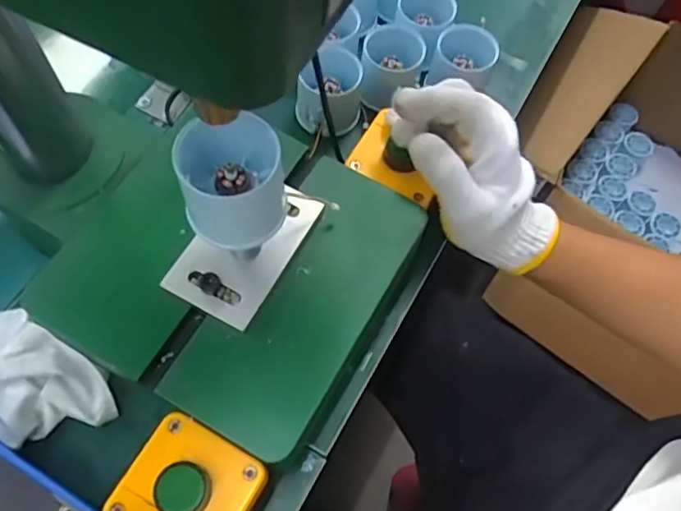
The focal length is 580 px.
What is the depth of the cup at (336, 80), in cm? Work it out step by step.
Endpoints: (336, 43), (337, 135)
Physical size: about 7.6 cm
Size in the image = sqrt((337 - 336)^2 + (135 - 43)^2) = 92 px
Distance from the camera = focal length * physical size / size in the image = 580 * 7.6 / 92 = 47.9 cm
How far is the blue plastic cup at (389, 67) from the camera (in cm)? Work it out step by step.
Endpoints: (389, 24), (388, 106)
Physical size: about 6.9 cm
Size in the image = sqrt((389 - 388)^2 + (106 - 24)^2) = 82 px
Distance from the camera = focal length * physical size / size in the image = 580 * 6.9 / 82 = 48.8 cm
